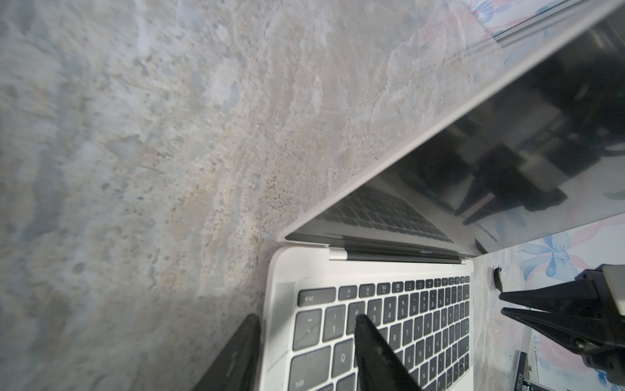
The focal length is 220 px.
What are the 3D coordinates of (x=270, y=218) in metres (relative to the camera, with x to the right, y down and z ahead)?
(-0.018, 0.009, 0.103)

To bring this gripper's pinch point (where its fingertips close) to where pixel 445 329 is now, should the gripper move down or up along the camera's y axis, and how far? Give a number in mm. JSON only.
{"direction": "down", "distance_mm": 71}

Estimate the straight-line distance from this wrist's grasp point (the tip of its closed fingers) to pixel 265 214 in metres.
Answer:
0.048

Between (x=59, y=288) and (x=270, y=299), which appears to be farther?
(x=270, y=299)

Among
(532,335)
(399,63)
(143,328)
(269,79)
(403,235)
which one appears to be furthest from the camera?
(532,335)

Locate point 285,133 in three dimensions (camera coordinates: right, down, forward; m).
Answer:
(-0.011, -0.031, 0.111)

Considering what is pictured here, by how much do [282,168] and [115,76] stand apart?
0.218 feet

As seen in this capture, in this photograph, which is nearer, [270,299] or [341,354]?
[270,299]

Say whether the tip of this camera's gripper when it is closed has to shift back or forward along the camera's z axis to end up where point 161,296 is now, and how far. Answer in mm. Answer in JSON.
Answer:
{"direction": "back", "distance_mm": 19}

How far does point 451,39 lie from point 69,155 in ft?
1.299

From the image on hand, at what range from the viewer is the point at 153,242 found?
75mm

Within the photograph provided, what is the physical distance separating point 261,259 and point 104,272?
53 millimetres

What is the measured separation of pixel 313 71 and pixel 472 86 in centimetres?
35.6

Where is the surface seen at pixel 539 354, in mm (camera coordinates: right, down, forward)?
(703, 442, 661)

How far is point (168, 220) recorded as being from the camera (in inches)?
3.07

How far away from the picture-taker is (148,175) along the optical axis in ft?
0.246

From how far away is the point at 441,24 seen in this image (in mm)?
270

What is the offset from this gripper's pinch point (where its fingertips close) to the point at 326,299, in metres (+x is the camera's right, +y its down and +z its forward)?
(0.009, -0.002, 0.016)

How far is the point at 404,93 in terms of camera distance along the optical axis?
198 millimetres

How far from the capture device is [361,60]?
6.16 inches

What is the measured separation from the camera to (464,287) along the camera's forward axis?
259mm

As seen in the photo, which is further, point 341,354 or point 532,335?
point 532,335

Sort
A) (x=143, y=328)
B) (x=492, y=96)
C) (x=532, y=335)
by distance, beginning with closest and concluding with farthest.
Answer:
(x=492, y=96) → (x=143, y=328) → (x=532, y=335)

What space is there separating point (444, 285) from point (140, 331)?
244mm

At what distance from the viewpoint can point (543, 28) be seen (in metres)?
0.537

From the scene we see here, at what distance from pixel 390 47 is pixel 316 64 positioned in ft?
0.326

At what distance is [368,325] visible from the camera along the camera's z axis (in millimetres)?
81
